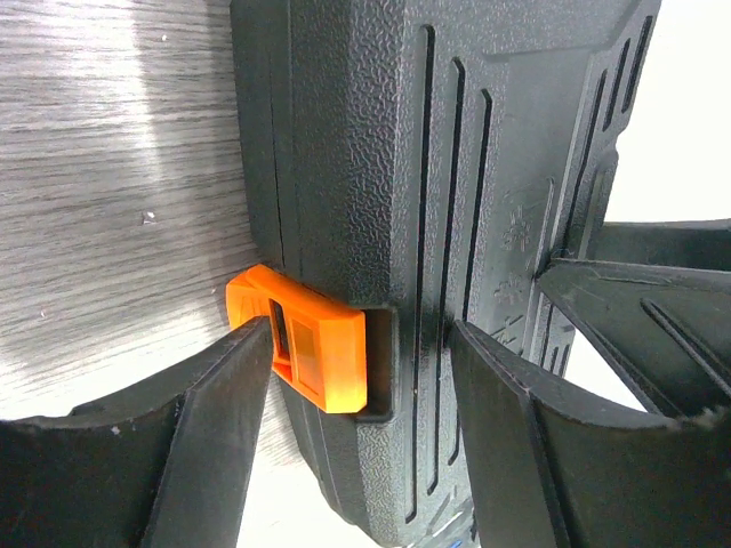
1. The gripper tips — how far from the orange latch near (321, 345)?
3.2 cm away.
